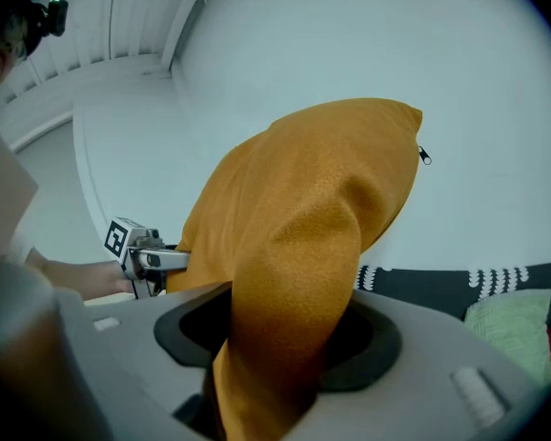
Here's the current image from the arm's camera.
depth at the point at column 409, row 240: 0.505m
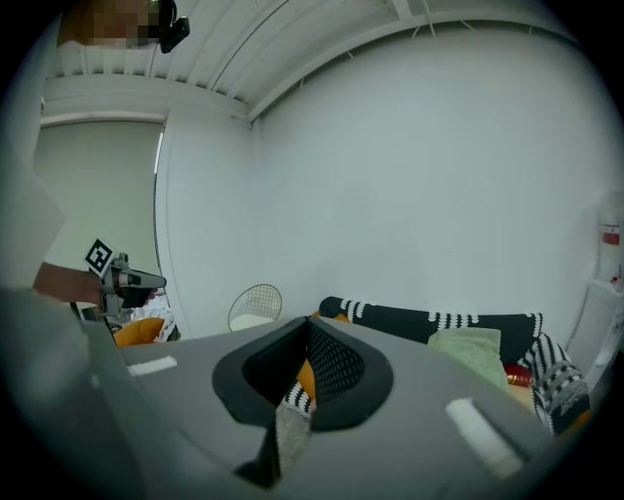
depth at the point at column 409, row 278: 0.895m
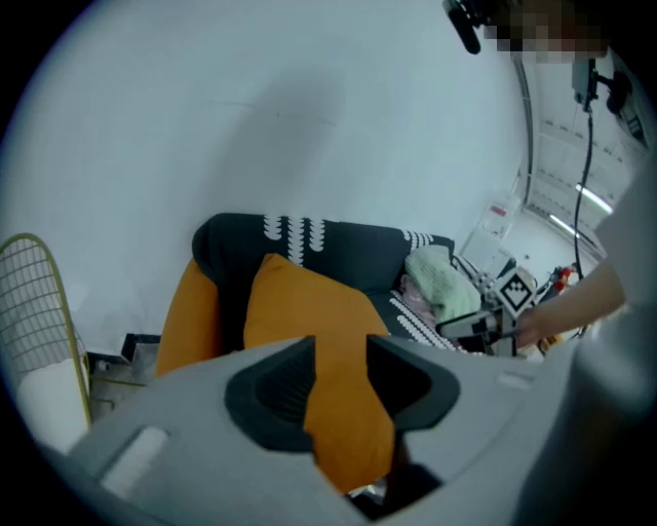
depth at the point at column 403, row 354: 0.079m
